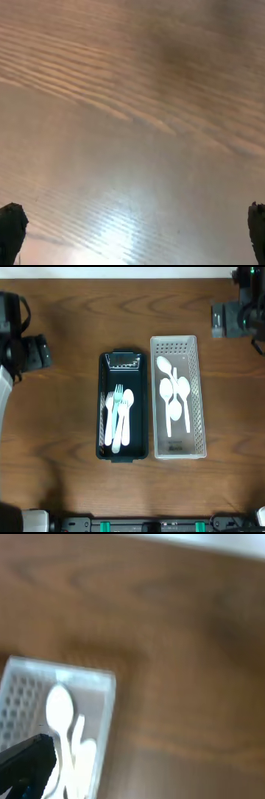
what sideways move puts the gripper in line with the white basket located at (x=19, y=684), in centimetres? left 17.9 centimetres
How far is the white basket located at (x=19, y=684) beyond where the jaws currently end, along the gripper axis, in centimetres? 18.5 centimetres
